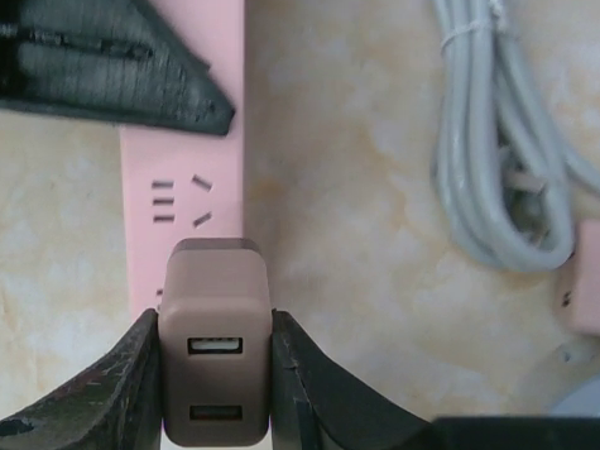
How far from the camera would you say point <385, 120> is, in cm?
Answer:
The depth is 24.6 cm.
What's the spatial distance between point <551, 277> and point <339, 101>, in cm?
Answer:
Roughly 11.4 cm in a straight line.
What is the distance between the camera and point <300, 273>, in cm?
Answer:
Somewhere near 24.2 cm.
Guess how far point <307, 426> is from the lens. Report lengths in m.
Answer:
Its depth is about 0.074 m.
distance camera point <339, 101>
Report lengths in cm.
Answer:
Somewhere near 25.1 cm.
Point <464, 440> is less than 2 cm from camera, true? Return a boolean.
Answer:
false
